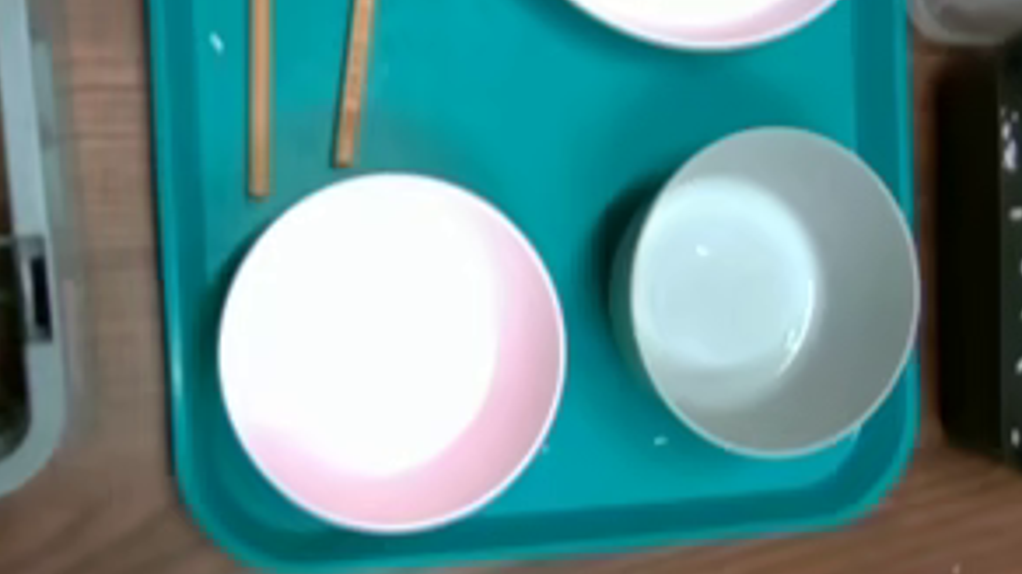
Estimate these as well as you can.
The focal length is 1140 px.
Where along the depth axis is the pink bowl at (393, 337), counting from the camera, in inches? About 16.2 inches.
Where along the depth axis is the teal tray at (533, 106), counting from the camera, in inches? About 17.4 inches.
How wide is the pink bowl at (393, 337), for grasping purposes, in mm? About 119 millimetres.
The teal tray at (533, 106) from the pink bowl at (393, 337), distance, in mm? About 109 millimetres.
